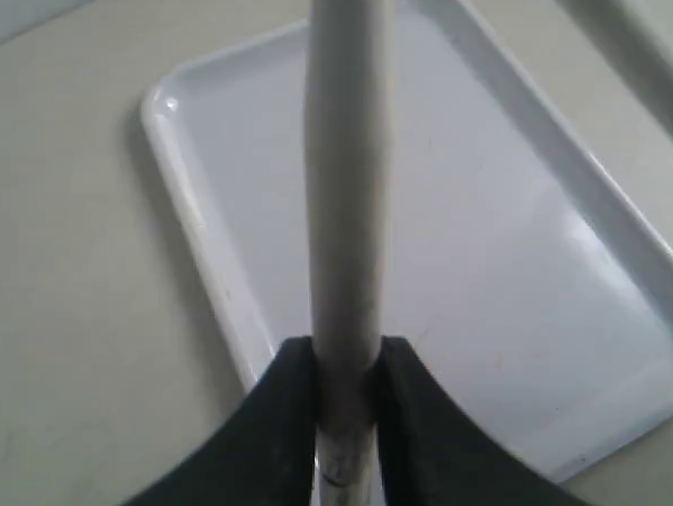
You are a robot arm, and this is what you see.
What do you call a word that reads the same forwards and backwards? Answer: It's called a palindrome.
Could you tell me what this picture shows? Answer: Dark gripper fingers hold a long, pale, rod-like object upright in front of a shallow white tray on a light beige surface.
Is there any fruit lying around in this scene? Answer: No, there's no fruit.
Please tell me whether the stick at x=345, y=154 or the surface at x=174, y=62 is farther from the camera. Answer: surface at x=174, y=62
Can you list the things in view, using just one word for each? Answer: Tray, rod, gripper, surface
Tell me how far into the scene the surface at x=654, y=3 sits, measured from the camera. Answer in inches. Answer: 13.1
